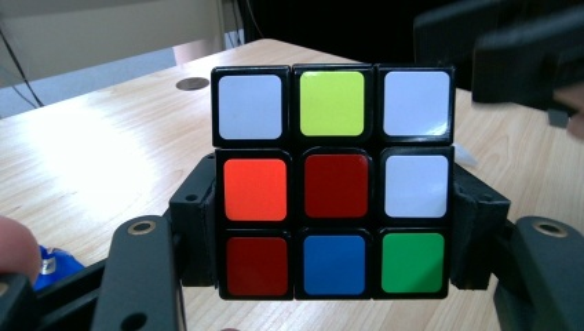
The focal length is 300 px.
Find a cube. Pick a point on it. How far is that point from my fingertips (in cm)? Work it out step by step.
Where the fingertips would meet: at (318, 170), depth ≈ 11.2 cm
Cube: at (331, 184), depth ≈ 7.5 cm
Forward = object depth − fingertip depth = 7.5 − 11.2 = -3.7 cm
Right of the fingertips ≈ 0.0 cm
Down from the fingertips ≈ 0.3 cm
Total distance = √(forward² + right² + down²) = √((-3.7)² + 0.0² + 0.3²) = 3.7 cm
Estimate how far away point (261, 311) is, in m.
0.180
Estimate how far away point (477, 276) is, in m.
0.073
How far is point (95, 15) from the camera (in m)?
1.300
